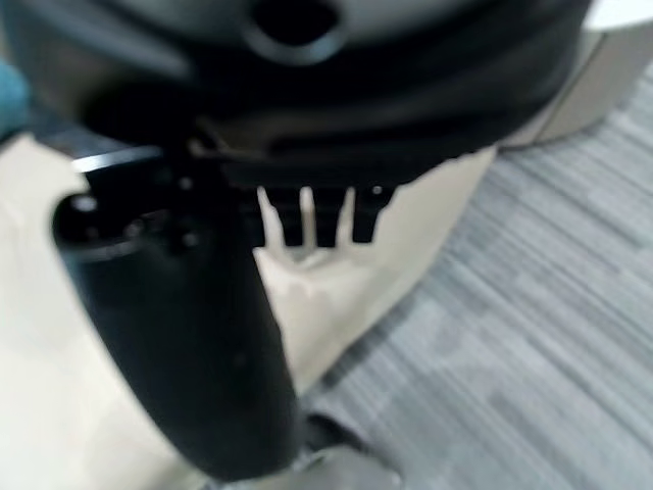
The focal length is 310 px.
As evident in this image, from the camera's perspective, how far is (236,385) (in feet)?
0.249

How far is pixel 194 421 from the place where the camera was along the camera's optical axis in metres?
0.077

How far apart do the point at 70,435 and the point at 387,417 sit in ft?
1.509

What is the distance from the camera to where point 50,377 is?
24.7 centimetres

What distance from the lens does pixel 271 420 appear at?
8.6cm

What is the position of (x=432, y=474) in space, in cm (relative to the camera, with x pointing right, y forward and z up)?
(17.3, 50.2, -35.7)

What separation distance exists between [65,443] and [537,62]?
33.7cm

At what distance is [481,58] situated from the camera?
0.050 metres

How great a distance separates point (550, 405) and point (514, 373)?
69mm

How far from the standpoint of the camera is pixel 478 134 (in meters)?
0.061

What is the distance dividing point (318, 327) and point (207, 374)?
0.221 m

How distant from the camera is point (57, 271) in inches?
11.22

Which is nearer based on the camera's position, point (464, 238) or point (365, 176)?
point (365, 176)

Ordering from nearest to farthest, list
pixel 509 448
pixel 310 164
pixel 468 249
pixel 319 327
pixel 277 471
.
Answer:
pixel 310 164 → pixel 277 471 → pixel 319 327 → pixel 509 448 → pixel 468 249

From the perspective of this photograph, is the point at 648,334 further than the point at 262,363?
Yes

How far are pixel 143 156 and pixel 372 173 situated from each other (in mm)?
48

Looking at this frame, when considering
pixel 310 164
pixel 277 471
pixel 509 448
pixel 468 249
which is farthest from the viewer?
pixel 468 249

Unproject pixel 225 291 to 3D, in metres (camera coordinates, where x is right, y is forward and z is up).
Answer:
(-0.022, 0.069, -0.008)

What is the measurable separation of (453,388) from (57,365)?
1.817 feet

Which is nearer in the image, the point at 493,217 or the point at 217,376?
the point at 217,376

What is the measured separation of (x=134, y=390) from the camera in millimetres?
75

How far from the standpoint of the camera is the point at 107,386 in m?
0.238

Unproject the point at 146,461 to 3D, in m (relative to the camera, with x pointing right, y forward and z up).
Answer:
(-0.142, 0.243, -0.164)
